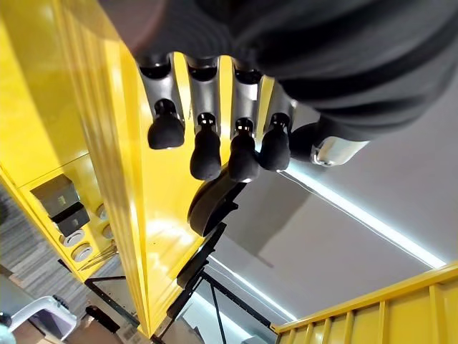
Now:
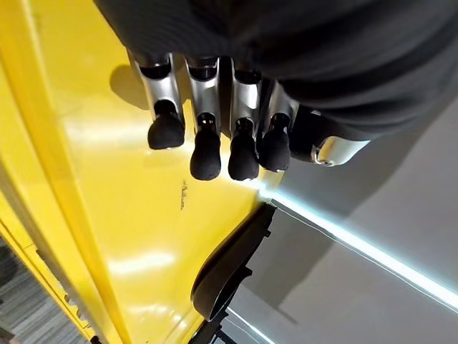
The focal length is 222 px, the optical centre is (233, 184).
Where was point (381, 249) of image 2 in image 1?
[350, 199]
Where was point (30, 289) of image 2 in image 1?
[22, 233]
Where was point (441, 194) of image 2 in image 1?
[406, 149]
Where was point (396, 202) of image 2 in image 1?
[367, 157]
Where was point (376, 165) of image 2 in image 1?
hidden
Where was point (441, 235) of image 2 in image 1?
[402, 186]
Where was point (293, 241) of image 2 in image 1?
[274, 194]
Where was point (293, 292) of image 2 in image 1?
[271, 240]
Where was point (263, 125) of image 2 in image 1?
moved
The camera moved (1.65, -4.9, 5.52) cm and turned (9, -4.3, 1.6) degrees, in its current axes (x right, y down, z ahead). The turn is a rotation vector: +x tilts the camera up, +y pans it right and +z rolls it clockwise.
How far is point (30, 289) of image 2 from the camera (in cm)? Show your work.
In image 1: (22, 233)
Lens distortion: small
Without the rotation = (22, 233) rotated by (-9, 4.3, -1.6) degrees = (44, 272)
Shift in y = 272 - 289 = -17 px
Pixels from centre = 272 - 184 = 88 px
Depth = (focal length * move down - pixels from centre * move ahead) / shift = (222 * (-4.9) - 88 * 5.52) / (-17) = (-1087.8 - 485.76) / (-17) = -1573.56 / (-17) = 92.6 cm
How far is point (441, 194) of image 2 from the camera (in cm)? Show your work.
In image 1: (406, 149)
Lens distortion: small
Without the rotation = (406, 149) rotated by (-9, 4.3, -1.6) degrees = (431, 178)
Shift in y = 178 - 194 = -16 px
Pixels from centre = 178 - 184 = -6 px
Depth = (focal length * move down - pixels from centre * move ahead) / shift = (222 * (-4.9) - (-6) * 5.52) / (-16) = (-1087.8 - (-33.12)) / (-16) = -1054.68 / (-16) = 65.9 cm
